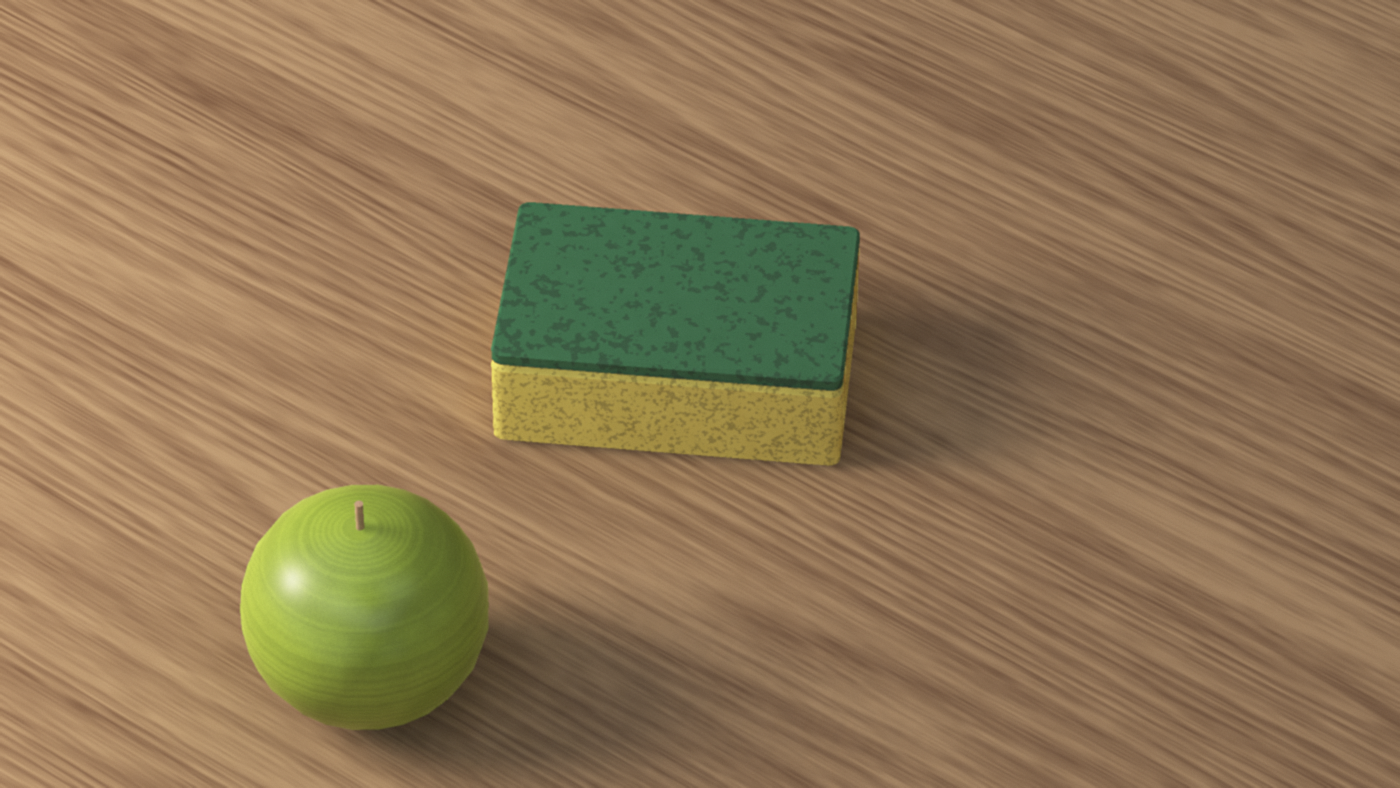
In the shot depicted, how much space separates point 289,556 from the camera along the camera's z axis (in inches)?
54.99

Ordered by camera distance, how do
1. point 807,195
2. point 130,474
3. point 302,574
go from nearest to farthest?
point 302,574 < point 130,474 < point 807,195

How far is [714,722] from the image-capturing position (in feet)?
4.711

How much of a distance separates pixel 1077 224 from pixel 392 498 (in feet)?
0.993

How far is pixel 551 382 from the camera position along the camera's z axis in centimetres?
149.9

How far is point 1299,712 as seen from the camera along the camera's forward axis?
144.1 cm

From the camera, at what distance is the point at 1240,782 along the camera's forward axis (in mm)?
1421

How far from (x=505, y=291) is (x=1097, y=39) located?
27.2 centimetres

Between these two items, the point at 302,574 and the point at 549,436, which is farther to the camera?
the point at 549,436

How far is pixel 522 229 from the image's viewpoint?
1534 mm

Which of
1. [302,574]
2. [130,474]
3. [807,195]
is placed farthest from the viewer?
[807,195]

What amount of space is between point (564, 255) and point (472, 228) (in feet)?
0.253

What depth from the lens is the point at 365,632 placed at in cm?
138.5

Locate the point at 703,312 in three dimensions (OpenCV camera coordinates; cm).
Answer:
(0.1, -2.6, 150.6)

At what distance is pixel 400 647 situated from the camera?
138.9 centimetres

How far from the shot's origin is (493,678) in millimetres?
1448

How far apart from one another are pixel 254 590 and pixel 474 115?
0.932 ft

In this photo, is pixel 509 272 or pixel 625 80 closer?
pixel 509 272

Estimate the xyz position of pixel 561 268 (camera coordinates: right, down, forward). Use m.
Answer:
(-0.045, -0.041, 1.521)

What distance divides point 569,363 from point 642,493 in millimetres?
49

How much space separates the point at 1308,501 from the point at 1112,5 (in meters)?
0.251

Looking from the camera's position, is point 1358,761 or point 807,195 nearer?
point 1358,761

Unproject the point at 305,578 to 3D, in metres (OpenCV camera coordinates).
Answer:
(-0.117, 0.055, 1.390)
